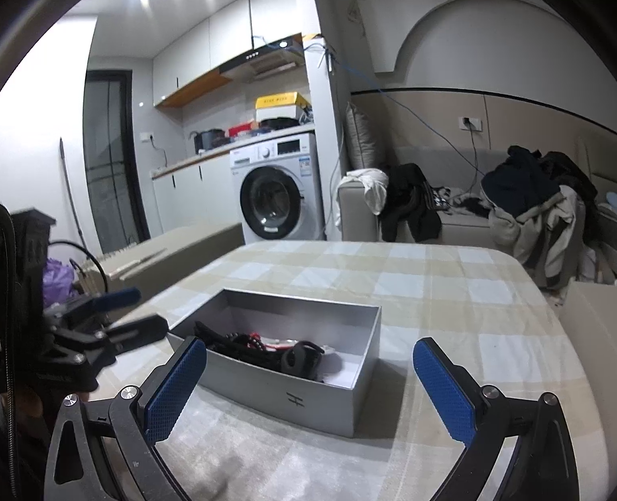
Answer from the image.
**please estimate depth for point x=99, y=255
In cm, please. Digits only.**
112.9

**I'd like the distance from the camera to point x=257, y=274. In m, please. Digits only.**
0.480

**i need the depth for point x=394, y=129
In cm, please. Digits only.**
159.0

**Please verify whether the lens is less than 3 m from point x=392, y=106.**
Yep

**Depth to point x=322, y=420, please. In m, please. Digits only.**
0.149

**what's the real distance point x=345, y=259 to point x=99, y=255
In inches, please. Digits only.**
59.4

